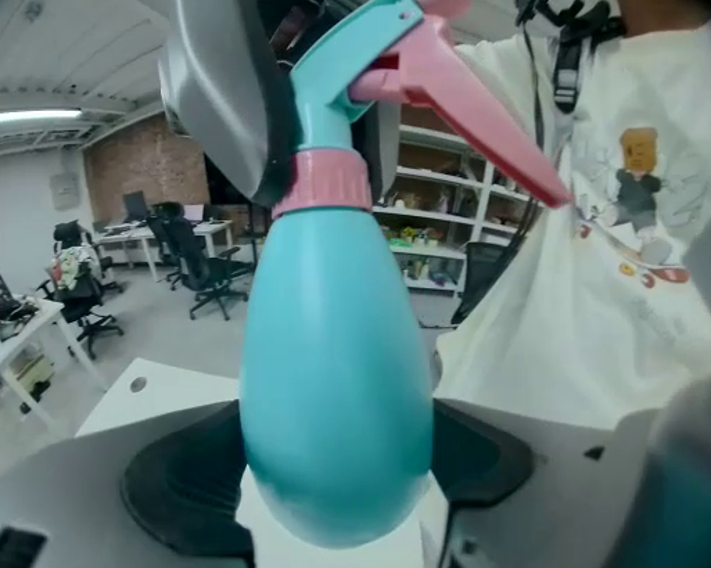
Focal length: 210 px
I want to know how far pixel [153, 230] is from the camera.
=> 1.96m
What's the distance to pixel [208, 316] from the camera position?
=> 1.93m
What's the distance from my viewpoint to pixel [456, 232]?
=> 2.91m
